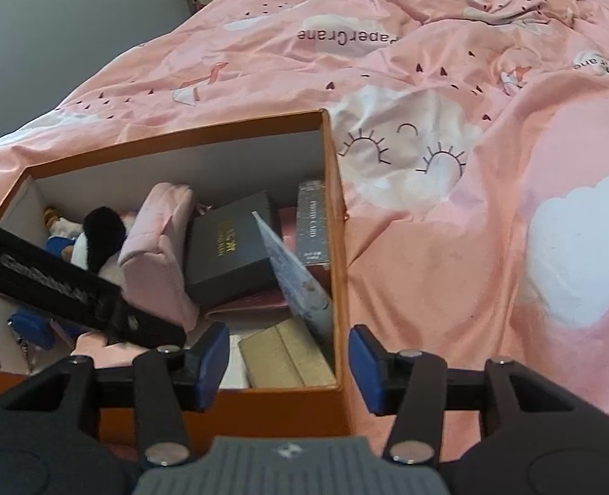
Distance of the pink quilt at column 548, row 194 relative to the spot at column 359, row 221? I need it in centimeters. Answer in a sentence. In the real scene, the spot at column 359, row 221 and the pink quilt at column 548, row 194 are separated by 16.8 centimeters, point to point.
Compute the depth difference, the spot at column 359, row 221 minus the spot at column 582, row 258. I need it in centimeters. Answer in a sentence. The depth of the spot at column 359, row 221 minus the depth of the spot at column 582, row 258 comes out to 16.0 centimeters.
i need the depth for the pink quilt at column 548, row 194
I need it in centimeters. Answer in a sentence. Seen from the camera, the pink quilt at column 548, row 194 lies at a depth of 28.0 centimeters.
